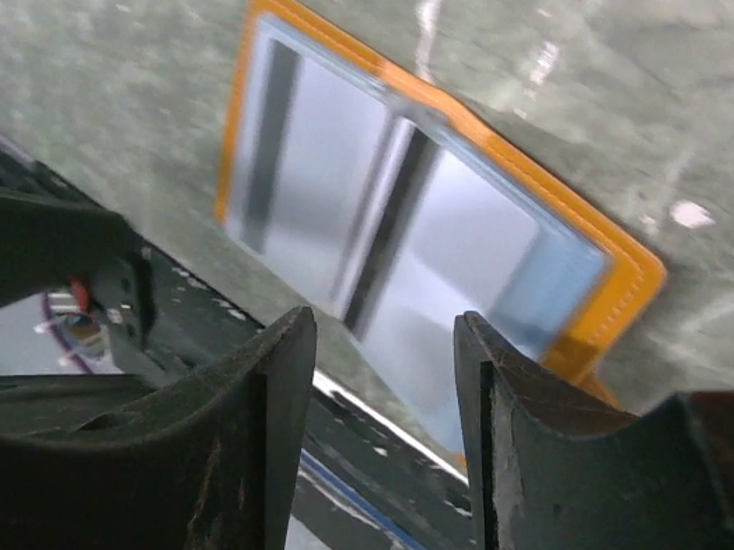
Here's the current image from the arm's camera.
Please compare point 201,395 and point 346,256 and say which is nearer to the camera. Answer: point 201,395
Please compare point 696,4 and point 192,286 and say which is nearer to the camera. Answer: point 696,4
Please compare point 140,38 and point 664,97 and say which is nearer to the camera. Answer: point 664,97
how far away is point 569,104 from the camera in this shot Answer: 136 millimeters
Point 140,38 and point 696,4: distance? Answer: 214 millimeters
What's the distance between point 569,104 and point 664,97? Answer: 23 millimeters
